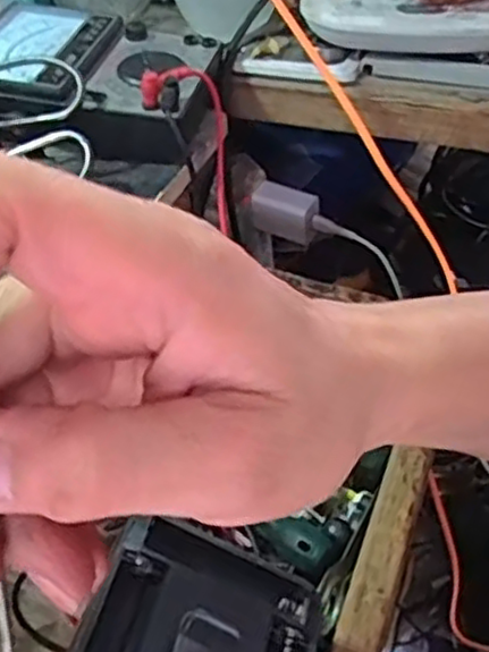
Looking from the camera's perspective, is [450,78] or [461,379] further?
[450,78]

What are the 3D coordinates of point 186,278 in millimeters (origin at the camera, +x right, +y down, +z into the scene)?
(-12, -10, 160)

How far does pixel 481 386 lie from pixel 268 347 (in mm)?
111

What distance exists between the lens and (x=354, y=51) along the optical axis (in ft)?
1.680

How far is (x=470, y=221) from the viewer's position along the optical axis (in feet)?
2.690

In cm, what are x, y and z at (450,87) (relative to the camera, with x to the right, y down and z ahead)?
(13.7, -15.8, 49.0)

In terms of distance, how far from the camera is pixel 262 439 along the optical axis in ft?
0.558

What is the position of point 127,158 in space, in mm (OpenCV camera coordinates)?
(-75, -108, 478)

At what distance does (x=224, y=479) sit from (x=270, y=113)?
0.420 meters

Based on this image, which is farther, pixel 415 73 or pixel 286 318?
pixel 415 73

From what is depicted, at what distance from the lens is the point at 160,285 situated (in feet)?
0.518

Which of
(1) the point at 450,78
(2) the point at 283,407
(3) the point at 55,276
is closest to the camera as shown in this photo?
(3) the point at 55,276

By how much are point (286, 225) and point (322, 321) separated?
0.433m

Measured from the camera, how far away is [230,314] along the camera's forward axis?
0.165 meters

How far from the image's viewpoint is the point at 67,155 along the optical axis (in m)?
0.482

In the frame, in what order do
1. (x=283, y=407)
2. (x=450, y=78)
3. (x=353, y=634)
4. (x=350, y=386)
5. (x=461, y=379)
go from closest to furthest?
(x=283, y=407) → (x=350, y=386) → (x=461, y=379) → (x=353, y=634) → (x=450, y=78)

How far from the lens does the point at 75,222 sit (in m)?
0.149

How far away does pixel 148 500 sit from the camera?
16.0 centimetres

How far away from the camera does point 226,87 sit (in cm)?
53.6

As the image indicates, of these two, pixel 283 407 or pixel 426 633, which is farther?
pixel 426 633

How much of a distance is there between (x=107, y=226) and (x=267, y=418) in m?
0.055

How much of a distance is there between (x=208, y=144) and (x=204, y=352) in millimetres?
352

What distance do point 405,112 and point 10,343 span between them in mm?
399
